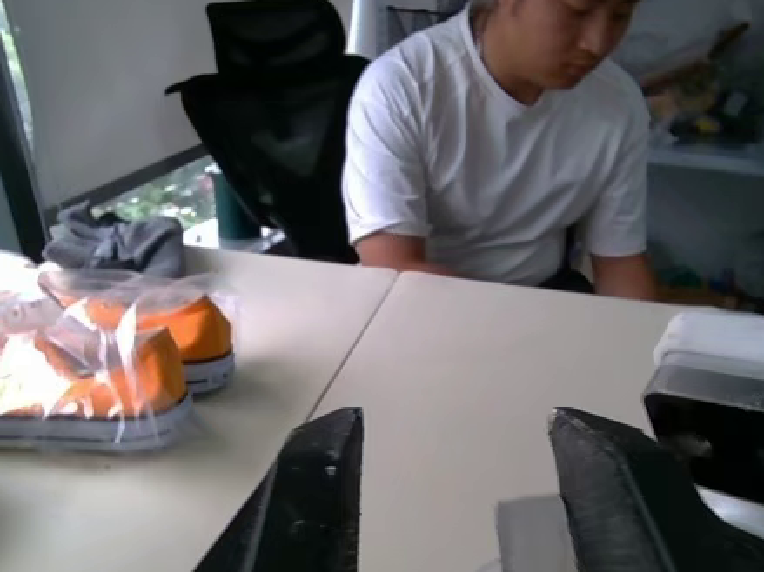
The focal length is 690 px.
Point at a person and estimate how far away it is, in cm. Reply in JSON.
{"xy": [503, 138], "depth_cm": 96.3}
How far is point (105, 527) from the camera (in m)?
0.411
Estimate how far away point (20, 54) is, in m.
0.949
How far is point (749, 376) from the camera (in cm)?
16.2
